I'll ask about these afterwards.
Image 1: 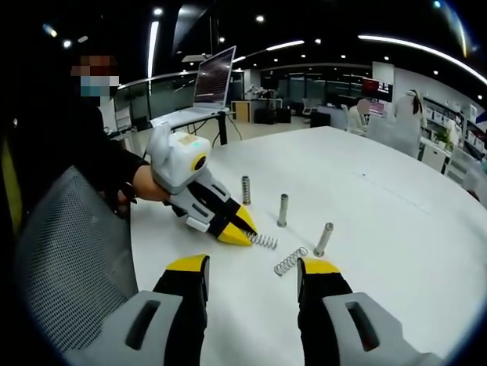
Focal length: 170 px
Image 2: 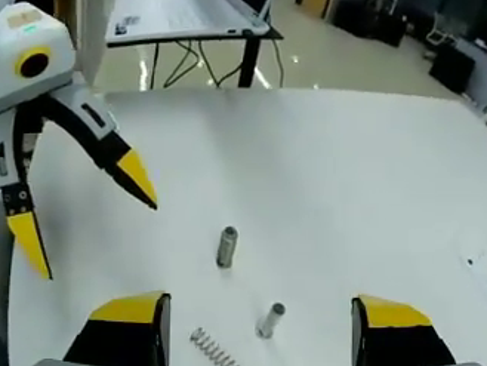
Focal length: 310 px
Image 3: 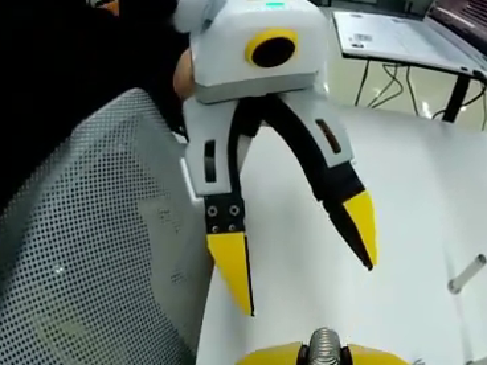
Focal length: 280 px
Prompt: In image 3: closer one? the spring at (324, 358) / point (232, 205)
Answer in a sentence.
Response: It's the spring at (324, 358).

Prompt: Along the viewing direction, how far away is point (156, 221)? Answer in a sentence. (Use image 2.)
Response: The depth is 351mm.

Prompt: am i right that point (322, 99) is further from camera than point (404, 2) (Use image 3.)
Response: no

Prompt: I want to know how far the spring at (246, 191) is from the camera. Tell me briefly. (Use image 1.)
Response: Roughly 306mm.

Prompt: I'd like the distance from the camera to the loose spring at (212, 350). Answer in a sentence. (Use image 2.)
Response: It's about 256mm away.

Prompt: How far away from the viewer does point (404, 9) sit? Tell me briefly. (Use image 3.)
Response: Depth: 3975mm.

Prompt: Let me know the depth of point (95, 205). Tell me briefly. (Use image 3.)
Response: 197mm from the camera.

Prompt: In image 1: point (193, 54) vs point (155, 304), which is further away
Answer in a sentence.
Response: That would be point (193, 54).

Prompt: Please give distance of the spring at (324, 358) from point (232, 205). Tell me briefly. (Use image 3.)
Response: Estimated: 93mm.

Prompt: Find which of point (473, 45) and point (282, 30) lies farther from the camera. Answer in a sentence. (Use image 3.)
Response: That's point (473, 45).

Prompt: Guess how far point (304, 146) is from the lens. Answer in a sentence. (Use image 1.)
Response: That's 624mm.

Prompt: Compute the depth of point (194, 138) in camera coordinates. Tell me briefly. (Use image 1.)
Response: Roughly 198mm.

